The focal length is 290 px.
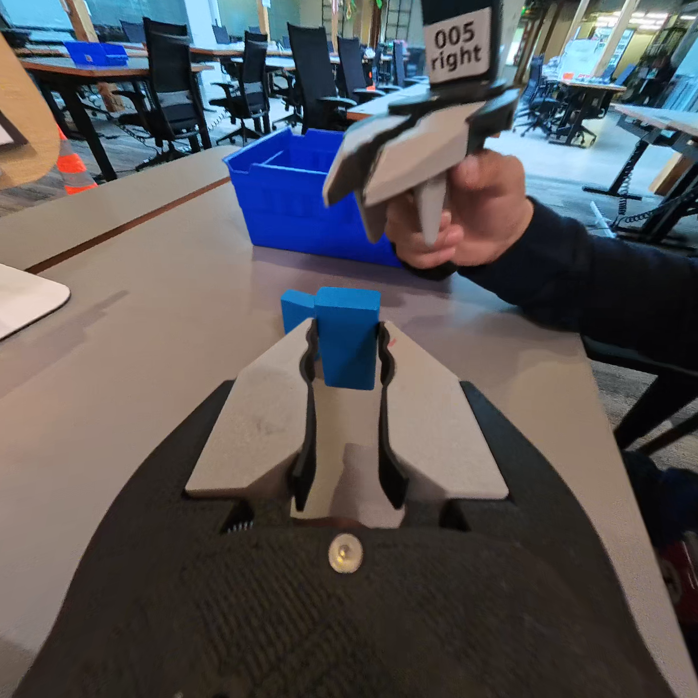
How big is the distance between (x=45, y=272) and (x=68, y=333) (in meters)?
0.127

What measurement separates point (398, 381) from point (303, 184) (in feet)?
1.000

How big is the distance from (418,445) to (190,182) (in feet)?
2.197

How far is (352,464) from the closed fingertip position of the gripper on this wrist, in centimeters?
10.5

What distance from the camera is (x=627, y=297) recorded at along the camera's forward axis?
28.4 centimetres

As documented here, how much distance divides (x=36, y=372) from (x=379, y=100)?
214.1cm

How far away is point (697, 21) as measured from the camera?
431.6 cm

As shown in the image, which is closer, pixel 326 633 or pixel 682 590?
pixel 326 633

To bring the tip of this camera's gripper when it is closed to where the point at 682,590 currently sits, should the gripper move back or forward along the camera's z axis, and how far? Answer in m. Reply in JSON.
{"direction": "forward", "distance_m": 0.093}

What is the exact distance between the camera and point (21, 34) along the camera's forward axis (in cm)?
269.9

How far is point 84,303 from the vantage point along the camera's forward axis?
0.295 meters

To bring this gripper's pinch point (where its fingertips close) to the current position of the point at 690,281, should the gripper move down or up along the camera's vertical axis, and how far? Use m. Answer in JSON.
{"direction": "up", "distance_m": 0.050}

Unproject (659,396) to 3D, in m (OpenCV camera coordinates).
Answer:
(0.451, 0.069, 0.425)

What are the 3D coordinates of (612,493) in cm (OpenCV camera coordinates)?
(17.8, 9.8, 19.8)

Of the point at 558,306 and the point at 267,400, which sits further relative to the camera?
the point at 558,306

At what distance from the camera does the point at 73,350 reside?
0.252 meters

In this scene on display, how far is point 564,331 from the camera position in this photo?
0.317m

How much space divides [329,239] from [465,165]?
226 mm

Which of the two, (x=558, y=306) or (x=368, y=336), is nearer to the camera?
(x=368, y=336)

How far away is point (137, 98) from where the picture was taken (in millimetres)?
2197

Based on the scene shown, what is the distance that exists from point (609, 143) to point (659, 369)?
6.707 meters

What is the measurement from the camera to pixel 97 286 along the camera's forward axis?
1.037ft

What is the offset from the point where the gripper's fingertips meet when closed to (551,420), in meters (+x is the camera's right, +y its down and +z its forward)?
(0.163, 0.072, 0.083)

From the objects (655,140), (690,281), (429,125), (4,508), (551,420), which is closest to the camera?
(429,125)

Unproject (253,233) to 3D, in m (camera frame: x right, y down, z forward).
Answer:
(-0.125, -0.150, 0.383)

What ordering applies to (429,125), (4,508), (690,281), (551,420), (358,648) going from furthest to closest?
(690,281)
(551,420)
(4,508)
(429,125)
(358,648)

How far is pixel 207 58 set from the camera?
283.0cm
